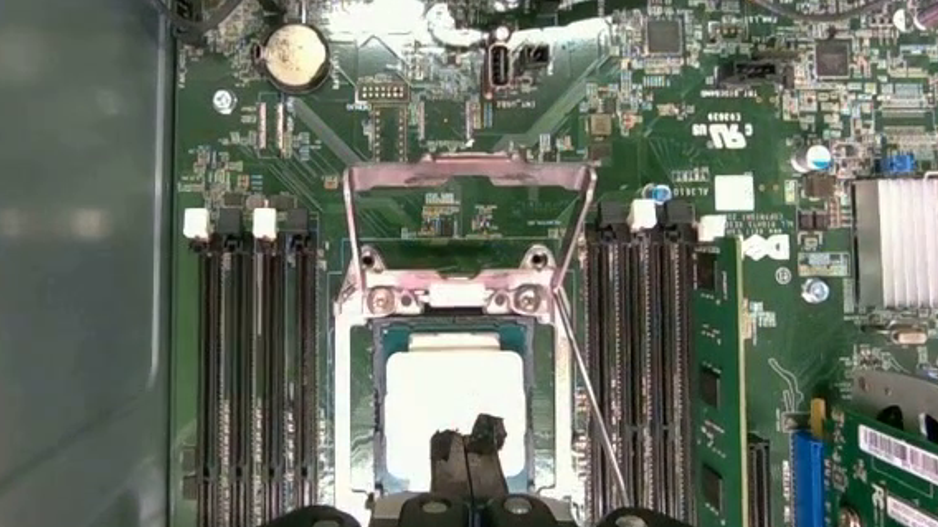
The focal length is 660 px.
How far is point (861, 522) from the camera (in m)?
0.186
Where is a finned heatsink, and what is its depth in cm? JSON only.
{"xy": [907, 230], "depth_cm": 20.8}
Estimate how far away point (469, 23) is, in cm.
21.9
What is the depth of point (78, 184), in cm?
15.5
